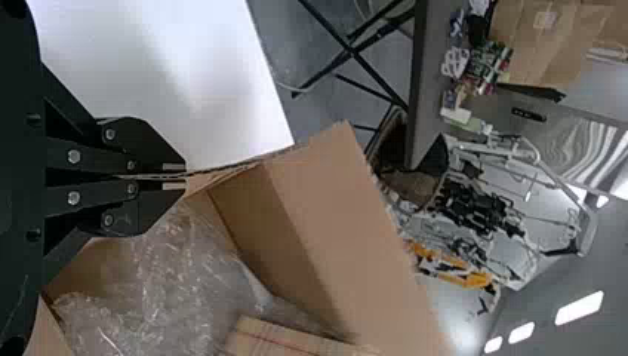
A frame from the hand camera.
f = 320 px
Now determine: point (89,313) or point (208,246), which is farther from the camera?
Point (208,246).
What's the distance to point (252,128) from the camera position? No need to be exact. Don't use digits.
Forty-four centimetres.
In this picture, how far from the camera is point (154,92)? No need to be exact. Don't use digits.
Thirty-two centimetres.
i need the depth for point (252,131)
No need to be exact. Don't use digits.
Forty-four centimetres.
